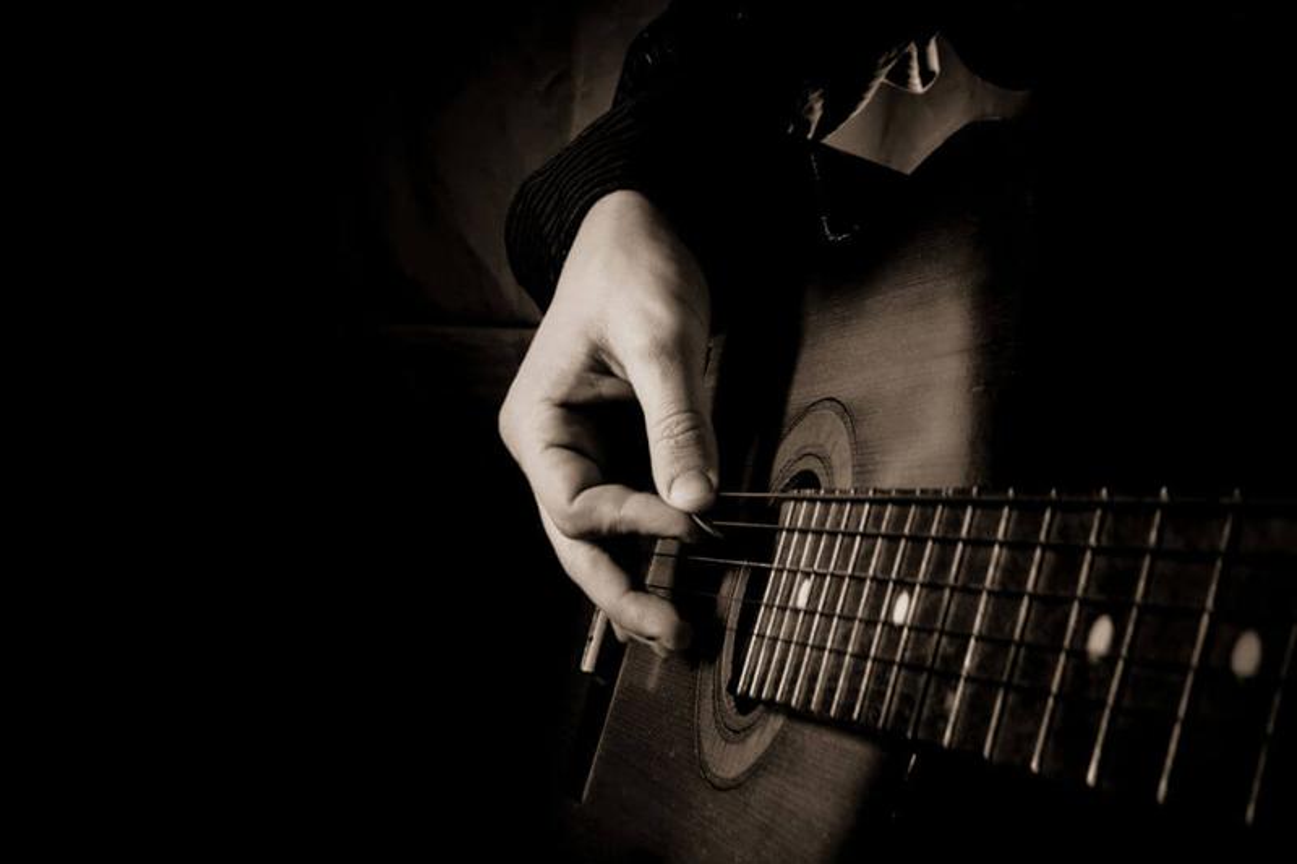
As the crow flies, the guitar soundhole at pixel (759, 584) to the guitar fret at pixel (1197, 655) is 5.4 inches.
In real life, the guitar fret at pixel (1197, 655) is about 2.2 inches long.
